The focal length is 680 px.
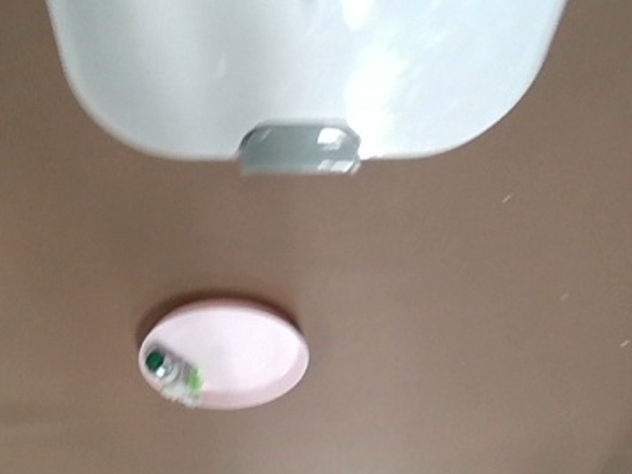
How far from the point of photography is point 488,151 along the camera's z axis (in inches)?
22.73

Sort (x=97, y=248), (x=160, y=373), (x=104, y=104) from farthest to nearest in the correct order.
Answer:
(x=160, y=373) > (x=97, y=248) > (x=104, y=104)

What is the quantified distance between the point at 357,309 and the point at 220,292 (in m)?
0.142

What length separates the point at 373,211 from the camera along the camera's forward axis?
2.000 ft

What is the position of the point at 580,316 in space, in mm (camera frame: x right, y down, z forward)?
(278, 86, 738)

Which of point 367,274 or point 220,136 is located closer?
point 220,136

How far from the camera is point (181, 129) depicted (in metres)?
0.352

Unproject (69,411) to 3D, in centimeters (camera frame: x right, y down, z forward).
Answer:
(-30.0, 21.2, 79.1)

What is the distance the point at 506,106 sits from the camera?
36.3 centimetres

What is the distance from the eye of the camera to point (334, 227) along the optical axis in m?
0.619

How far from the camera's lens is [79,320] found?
2.229ft

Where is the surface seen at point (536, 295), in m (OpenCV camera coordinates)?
(0.222, 0.061, 0.706)

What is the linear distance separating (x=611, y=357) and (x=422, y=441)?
0.853 feet

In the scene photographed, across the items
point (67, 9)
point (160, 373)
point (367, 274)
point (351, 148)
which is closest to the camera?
point (67, 9)

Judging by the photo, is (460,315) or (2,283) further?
(460,315)

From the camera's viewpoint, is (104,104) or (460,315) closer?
(104,104)

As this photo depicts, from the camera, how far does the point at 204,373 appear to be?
737 mm

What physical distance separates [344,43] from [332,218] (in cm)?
29.3

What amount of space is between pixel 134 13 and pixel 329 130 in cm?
11.1

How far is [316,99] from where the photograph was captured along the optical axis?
347 millimetres

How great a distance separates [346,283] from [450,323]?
134mm

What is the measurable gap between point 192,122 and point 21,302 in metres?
0.401

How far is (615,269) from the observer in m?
0.688
